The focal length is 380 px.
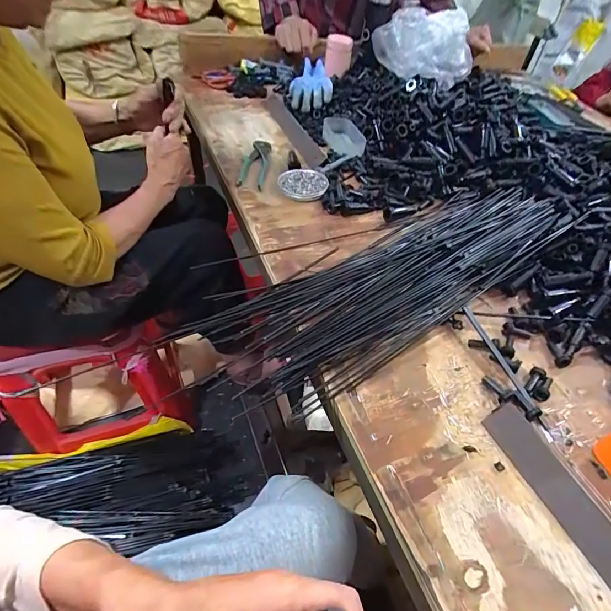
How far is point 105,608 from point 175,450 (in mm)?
801

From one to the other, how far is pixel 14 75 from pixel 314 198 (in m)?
0.46

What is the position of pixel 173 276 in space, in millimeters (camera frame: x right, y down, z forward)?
(-231, -49, 700)

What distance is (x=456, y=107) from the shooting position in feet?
2.64

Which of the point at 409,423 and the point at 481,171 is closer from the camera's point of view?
the point at 409,423

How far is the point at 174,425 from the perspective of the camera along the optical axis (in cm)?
103.4

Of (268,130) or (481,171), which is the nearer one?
(481,171)

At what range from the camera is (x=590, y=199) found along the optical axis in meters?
0.62

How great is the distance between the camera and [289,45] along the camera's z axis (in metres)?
1.10

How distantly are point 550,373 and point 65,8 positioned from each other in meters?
2.08

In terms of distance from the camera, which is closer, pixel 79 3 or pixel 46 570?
pixel 46 570

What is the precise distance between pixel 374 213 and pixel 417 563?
20.71 inches

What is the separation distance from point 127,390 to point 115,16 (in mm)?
1485

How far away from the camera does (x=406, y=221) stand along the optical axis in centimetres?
66.4

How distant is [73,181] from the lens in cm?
63.5

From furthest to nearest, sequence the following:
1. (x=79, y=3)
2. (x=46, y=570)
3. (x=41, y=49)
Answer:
(x=41, y=49)
(x=79, y=3)
(x=46, y=570)

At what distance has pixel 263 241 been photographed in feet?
1.99

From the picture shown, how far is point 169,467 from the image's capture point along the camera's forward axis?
3.123 ft

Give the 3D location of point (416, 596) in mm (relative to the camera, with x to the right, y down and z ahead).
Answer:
(98, 256, 314)

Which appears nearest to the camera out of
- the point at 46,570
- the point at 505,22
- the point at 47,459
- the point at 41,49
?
the point at 46,570

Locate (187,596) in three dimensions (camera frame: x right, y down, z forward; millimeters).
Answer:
(-70, 174, 222)

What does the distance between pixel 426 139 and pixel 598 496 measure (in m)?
0.66

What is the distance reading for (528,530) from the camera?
13.25 inches
